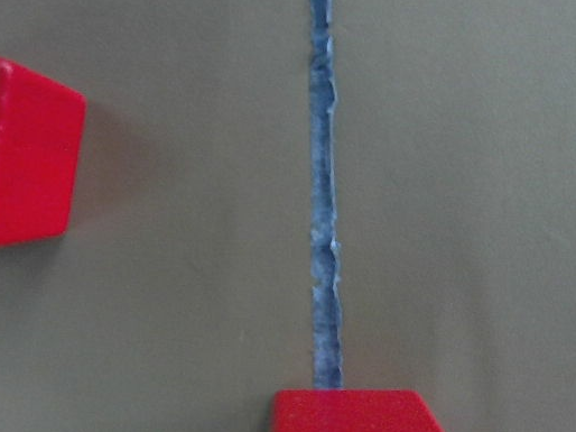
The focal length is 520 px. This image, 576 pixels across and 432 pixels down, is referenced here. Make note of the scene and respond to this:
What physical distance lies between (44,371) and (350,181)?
12.7 centimetres

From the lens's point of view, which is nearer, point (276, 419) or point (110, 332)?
point (276, 419)

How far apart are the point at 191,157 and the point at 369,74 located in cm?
6.7

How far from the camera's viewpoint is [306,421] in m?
0.149

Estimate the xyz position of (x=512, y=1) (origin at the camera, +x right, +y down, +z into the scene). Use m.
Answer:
(0.076, -0.072, 0.175)

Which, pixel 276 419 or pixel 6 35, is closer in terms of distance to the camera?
pixel 276 419

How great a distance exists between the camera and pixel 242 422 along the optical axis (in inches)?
7.17

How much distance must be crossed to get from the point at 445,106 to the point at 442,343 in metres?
0.081

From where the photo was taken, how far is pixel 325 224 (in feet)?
0.586

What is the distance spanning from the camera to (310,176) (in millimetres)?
178

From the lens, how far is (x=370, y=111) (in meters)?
0.177

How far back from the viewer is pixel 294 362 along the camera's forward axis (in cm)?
18.1

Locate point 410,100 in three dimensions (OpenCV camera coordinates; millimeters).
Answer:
(42, -39, 177)

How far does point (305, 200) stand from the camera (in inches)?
7.03

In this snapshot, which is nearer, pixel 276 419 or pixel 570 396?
pixel 276 419

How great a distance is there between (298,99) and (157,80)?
0.161ft

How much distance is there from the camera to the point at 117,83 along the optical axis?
0.178 metres

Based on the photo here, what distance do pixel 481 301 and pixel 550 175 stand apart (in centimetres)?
4.9

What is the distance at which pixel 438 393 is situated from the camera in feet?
0.594

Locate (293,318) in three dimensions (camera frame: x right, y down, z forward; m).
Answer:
(0.002, 0.035, 0.180)

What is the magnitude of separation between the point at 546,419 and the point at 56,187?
0.600ft
